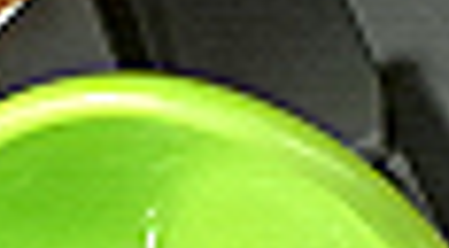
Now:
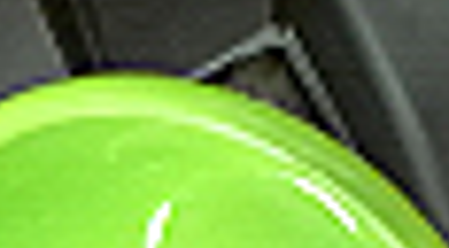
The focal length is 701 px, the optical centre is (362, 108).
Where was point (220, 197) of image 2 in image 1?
moved
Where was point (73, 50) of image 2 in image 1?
hidden
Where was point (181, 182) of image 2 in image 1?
moved
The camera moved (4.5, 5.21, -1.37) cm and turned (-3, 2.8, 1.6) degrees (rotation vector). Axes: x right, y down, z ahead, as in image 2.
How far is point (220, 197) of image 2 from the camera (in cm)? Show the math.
Same point in image 1: it moved, so can't triangulate
Depth ≈ 14.5 cm
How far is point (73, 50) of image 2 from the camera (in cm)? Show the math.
Same point in image 1: hidden, so can't triangulate
Depth ≈ 53.0 cm
